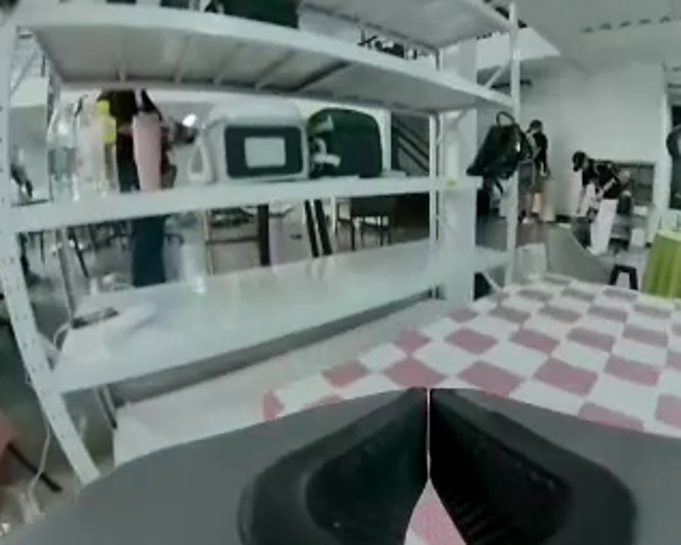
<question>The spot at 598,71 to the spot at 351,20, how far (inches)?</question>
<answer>164.1 inches</answer>
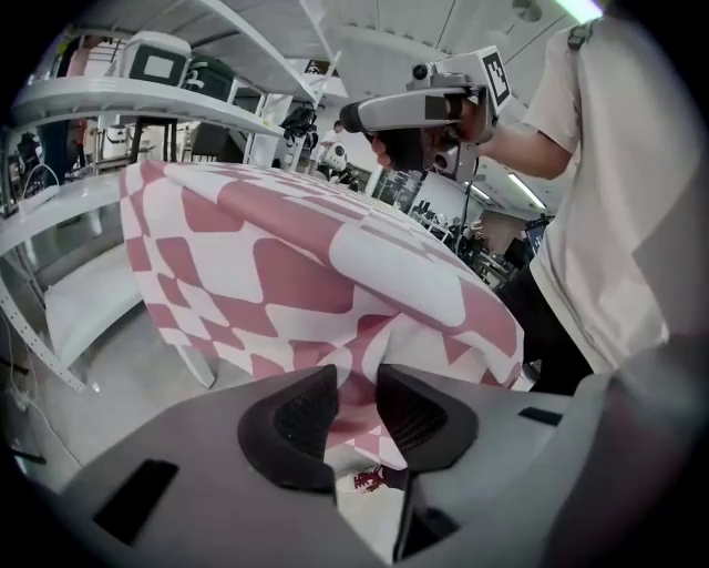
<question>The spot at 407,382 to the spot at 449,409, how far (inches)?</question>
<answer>1.0 inches</answer>
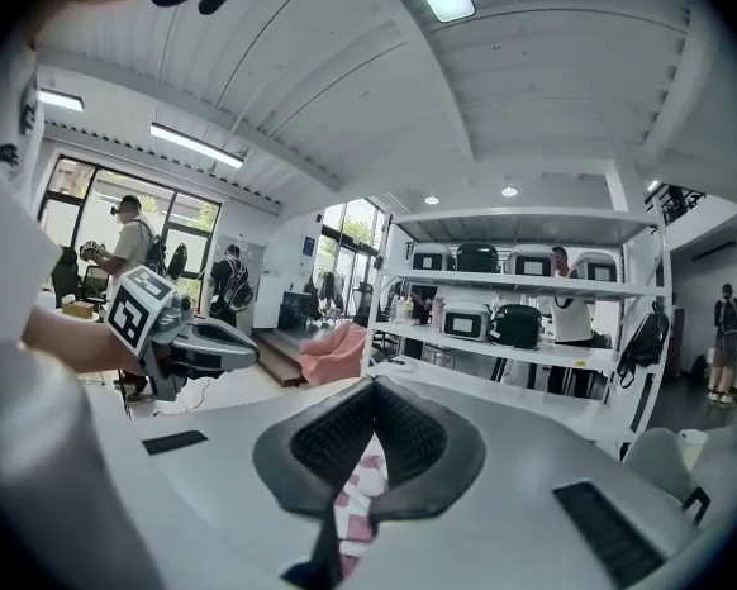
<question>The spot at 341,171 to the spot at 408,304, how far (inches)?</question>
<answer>85.0 inches</answer>
